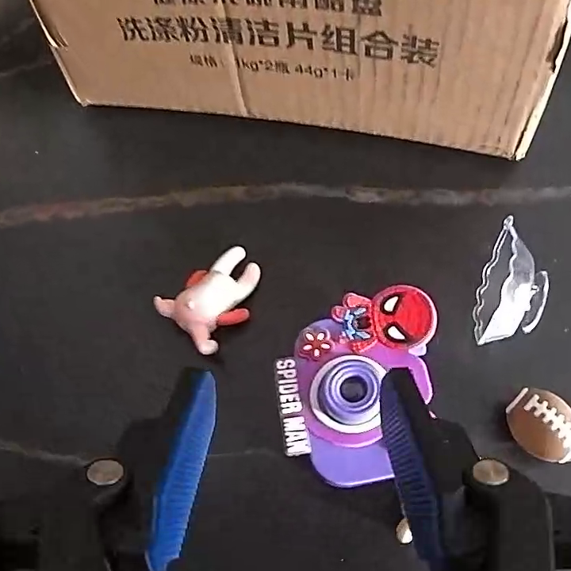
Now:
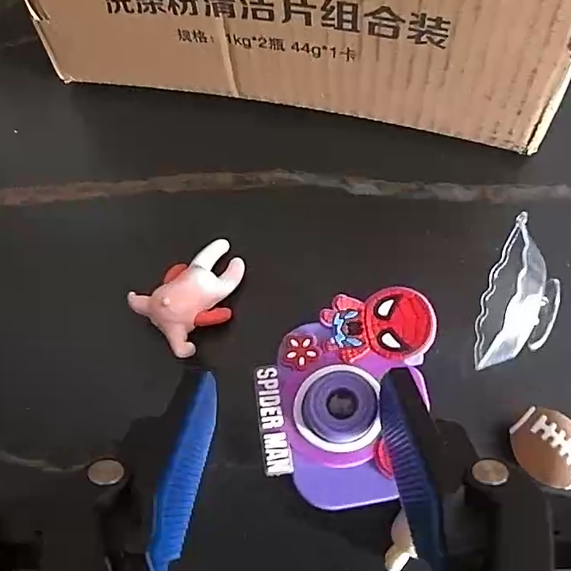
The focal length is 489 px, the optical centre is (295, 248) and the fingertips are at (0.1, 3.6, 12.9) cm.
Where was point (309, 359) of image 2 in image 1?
[323, 351]
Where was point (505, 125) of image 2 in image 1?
[494, 134]
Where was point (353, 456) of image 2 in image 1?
[365, 436]
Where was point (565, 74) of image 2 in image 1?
[546, 84]
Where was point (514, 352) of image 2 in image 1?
[509, 333]
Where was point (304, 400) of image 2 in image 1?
[319, 388]
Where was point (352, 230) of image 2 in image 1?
[357, 235]
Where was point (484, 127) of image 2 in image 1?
[474, 136]
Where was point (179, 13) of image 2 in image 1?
[191, 40]
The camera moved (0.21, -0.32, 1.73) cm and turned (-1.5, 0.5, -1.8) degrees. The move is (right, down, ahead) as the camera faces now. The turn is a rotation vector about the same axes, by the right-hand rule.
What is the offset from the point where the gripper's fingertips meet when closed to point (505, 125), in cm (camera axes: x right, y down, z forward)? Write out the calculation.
Same point in image 1: (494, 134)
Lens distortion: too large to triangulate
Estimated depth ≈ 17.6 cm
Right of the camera ≈ 8.3 cm
Down from the camera ≈ -4.8 cm
From the fingertips = (right, down, depth) - fingertips = (8.3, -4.8, 17.6) - (0.1, 3.6, 12.9) = (8.2, -8.4, 4.7) cm
Between the fingers? no
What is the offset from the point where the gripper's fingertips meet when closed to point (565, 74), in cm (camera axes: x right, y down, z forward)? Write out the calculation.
Same point in image 1: (546, 84)
Lens distortion: too large to triangulate
Estimated depth ≈ 14.6 cm
Right of the camera ≈ 9.6 cm
Down from the camera ≈ -6.2 cm
From the fingertips = (right, down, depth) - fingertips = (9.6, -6.2, 14.6) - (0.1, 3.6, 12.9) = (9.5, -9.8, 1.7) cm
Between the fingers? no
